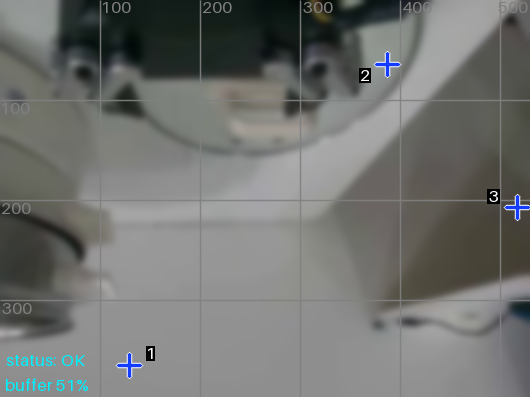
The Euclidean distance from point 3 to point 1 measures 35.8 in.
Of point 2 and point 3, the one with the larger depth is point 3.
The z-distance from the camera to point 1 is 22.5 in.
